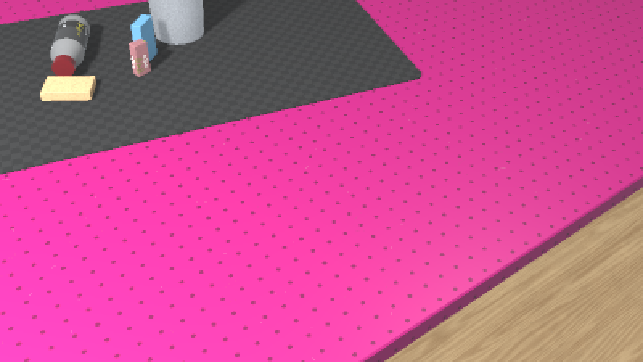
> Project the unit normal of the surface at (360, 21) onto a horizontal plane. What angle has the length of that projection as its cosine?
89°
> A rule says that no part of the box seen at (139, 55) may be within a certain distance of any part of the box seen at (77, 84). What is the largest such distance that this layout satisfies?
5.3 centimeters
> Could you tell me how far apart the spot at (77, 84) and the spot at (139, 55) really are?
9.2 centimeters
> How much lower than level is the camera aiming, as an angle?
42°
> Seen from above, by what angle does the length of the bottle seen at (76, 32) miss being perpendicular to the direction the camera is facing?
83°
